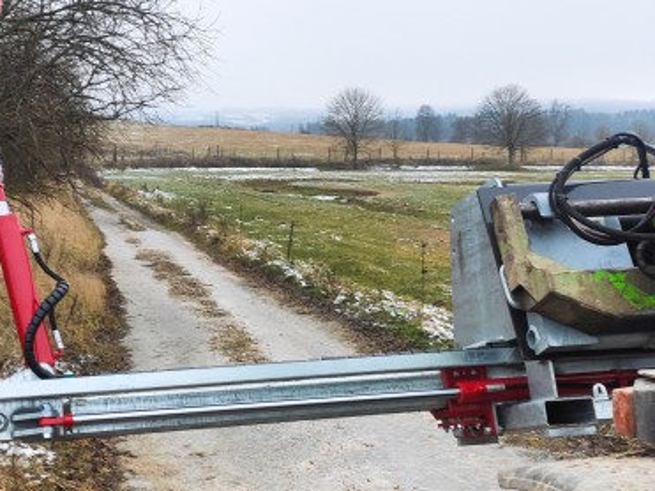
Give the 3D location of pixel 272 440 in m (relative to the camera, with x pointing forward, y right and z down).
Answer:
(6.85, -0.47, 1.65)

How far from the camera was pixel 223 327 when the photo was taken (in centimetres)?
1127

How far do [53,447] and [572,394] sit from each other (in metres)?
4.15

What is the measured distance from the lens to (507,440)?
683cm

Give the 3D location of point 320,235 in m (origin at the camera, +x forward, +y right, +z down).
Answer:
(21.14, -0.22, -0.26)

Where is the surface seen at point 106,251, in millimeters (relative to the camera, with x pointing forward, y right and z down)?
(19778, -5552, 158)

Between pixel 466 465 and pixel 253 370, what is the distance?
378 centimetres

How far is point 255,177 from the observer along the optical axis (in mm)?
55136

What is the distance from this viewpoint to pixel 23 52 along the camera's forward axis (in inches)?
377

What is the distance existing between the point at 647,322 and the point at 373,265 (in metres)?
12.3

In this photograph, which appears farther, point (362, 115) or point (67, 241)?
point (362, 115)

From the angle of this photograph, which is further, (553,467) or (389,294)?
(389,294)

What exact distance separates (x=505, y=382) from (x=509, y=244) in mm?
570

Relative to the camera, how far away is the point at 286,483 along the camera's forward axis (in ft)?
19.5

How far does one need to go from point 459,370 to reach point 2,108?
25.2 ft

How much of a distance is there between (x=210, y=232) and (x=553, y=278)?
1902cm

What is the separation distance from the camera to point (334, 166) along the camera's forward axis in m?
68.4

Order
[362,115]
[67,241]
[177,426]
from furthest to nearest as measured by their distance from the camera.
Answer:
1. [362,115]
2. [67,241]
3. [177,426]

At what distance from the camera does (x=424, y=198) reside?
121 feet

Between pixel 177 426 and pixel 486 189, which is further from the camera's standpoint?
pixel 486 189

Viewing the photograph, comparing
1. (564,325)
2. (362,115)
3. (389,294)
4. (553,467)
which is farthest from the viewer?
(362,115)

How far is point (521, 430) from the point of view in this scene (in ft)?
11.3

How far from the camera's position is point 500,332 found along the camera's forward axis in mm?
3516
